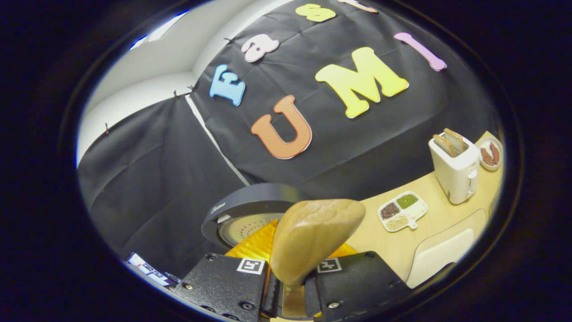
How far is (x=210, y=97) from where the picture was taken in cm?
84.1

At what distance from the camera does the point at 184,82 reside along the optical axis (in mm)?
938

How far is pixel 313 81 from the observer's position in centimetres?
58.6

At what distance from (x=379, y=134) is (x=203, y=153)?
0.959 meters

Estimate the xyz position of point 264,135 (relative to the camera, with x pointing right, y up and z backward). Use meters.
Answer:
(-0.128, 0.178, -0.777)

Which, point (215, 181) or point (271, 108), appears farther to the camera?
point (215, 181)

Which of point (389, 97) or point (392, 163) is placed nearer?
point (389, 97)

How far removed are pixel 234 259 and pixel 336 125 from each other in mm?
670

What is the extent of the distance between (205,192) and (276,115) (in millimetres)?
718

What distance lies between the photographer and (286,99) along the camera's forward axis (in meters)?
0.658

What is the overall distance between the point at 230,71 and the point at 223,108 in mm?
310

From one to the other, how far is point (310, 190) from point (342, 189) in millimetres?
175

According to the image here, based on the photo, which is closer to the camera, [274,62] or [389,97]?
[389,97]

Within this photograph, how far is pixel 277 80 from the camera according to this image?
0.632 m

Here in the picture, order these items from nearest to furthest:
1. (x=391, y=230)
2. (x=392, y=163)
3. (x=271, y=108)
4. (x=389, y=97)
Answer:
1. (x=391, y=230)
2. (x=389, y=97)
3. (x=392, y=163)
4. (x=271, y=108)

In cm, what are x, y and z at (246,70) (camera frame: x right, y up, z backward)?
(-24.9, 64.3, -67.2)

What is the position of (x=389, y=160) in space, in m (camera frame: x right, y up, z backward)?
(0.474, 0.018, -0.556)

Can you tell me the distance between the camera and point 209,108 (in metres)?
0.886

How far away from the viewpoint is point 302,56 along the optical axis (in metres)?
0.540

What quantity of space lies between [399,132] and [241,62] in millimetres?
1000

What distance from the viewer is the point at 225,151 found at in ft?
3.022

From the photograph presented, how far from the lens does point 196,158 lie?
2.606ft

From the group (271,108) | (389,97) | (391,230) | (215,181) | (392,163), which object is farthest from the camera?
(215,181)
